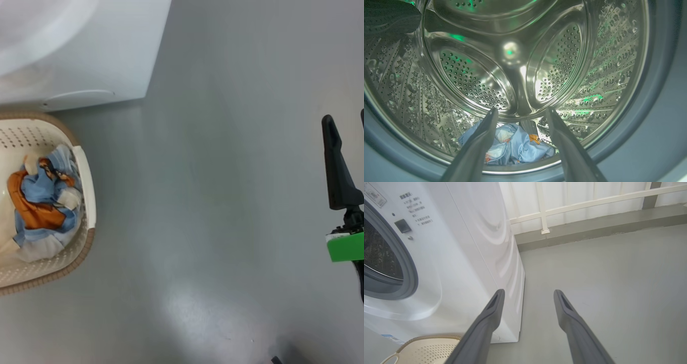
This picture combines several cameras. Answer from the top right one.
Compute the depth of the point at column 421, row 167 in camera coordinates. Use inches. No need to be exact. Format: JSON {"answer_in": 6}
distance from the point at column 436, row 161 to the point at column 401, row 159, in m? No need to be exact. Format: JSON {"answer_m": 0.04}
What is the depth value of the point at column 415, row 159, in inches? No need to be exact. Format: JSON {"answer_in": 6}
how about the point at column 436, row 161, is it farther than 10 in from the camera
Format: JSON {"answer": false}
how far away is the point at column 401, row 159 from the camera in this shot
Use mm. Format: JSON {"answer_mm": 134}
